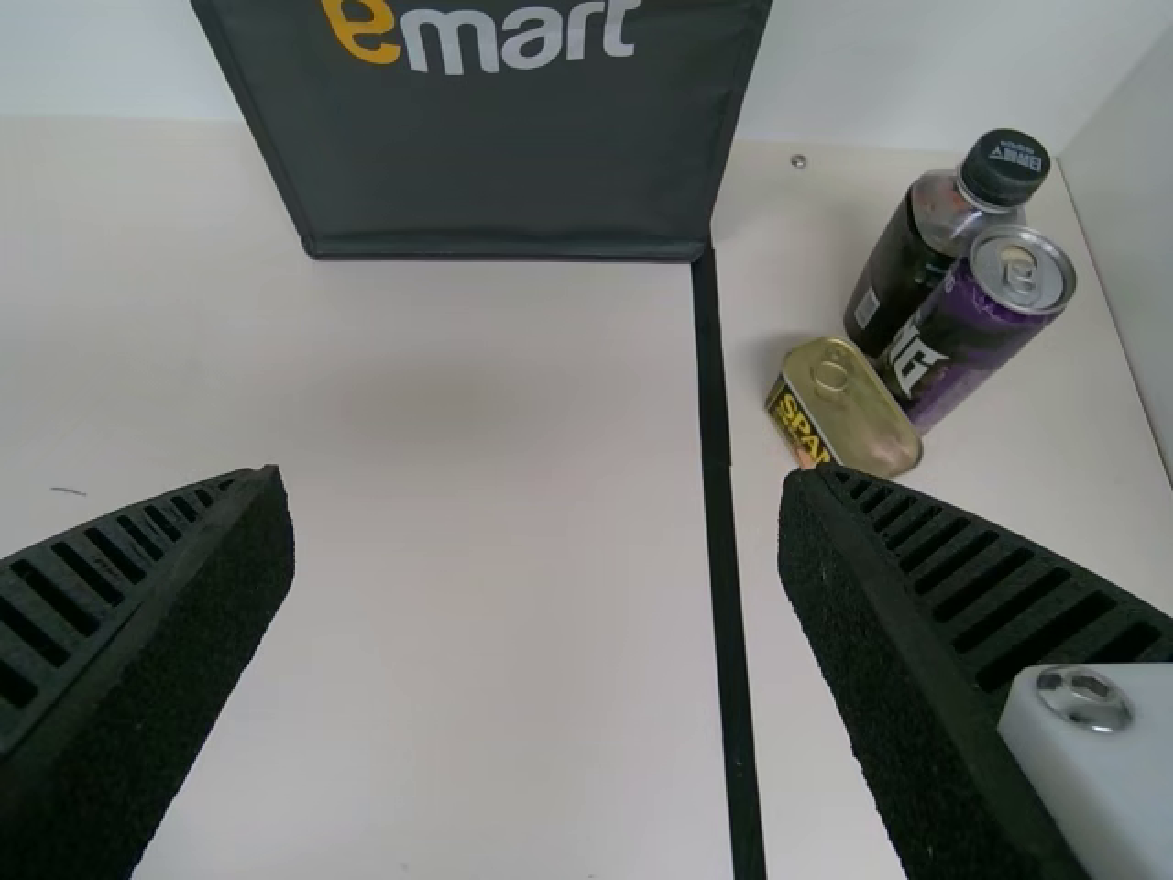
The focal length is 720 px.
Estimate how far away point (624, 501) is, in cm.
45.7
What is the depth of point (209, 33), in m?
0.363
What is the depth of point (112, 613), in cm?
7.7
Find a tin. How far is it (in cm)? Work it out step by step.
Position in the image: (847, 406)
Opposite edges: (794, 449), (884, 386)
Apparent size = sqrt((884 - 794)^2 + (449 - 386)^2) = 110 px
Real size ≈ 6.7 cm
Depth = focal length * real size / apparent size = 720 * 6.7 / 110 = 43.9 cm
